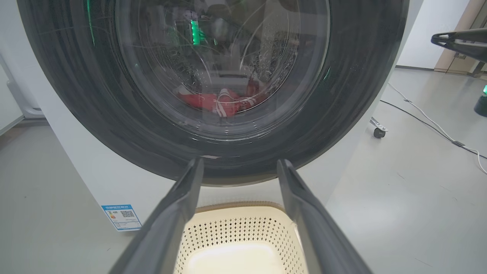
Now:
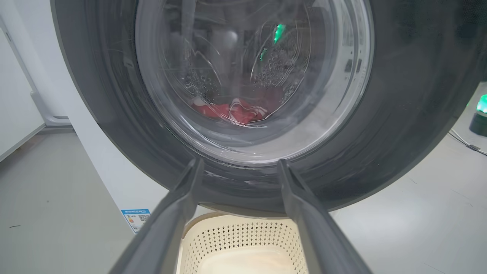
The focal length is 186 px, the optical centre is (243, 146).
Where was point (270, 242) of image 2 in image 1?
[259, 238]
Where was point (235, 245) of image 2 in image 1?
[223, 241]
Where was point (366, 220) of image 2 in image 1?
[355, 214]
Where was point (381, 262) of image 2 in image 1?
[369, 255]
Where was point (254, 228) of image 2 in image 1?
[242, 223]
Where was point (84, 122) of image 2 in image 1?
[56, 109]
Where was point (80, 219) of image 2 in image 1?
[60, 215]
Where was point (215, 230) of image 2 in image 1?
[202, 225]
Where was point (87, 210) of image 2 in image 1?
[67, 206]
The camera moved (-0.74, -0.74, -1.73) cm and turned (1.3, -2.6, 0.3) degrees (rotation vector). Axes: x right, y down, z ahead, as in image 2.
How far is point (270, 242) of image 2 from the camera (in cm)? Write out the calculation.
Match in image 1: (259, 238)
Lens distortion: small
Without the rotation = (259, 238) rotated by (-1.3, 2.6, -0.3) degrees = (268, 244)
Disparity in x = 268 - 270 = -2 px, too small to triangulate
Depth by eye: about 48.5 cm
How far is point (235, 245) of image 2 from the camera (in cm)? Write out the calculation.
Match in image 1: (223, 241)
Lens distortion: small
Without the rotation = (223, 241) rotated by (-1.3, 2.6, -0.3) degrees = (232, 246)
Disparity in x = 232 - 235 = -3 px, too small to triangulate
Depth by eye: about 47.9 cm
